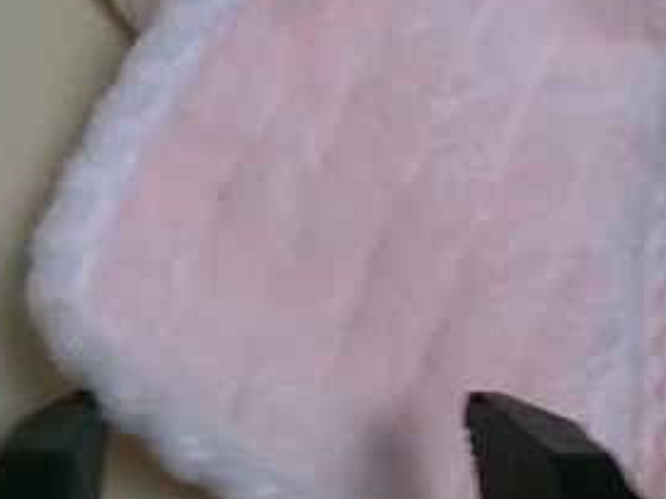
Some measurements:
1. What is the distance between the camera and the point at x=565, y=71?
~18.5 cm
2. Could you check if the point at x=490, y=463 is closer to the camera than 20 cm? Write 1 for yes and 0 for no.
1
3. ok so the point at x=194, y=30 and the point at x=83, y=54, which one is further away from the camera in this shot
The point at x=83, y=54
4. From the point at x=83, y=54, how far is the point at x=565, y=71?
~9.0 cm
5. depth from camera for the point at x=204, y=492
~13.9 cm
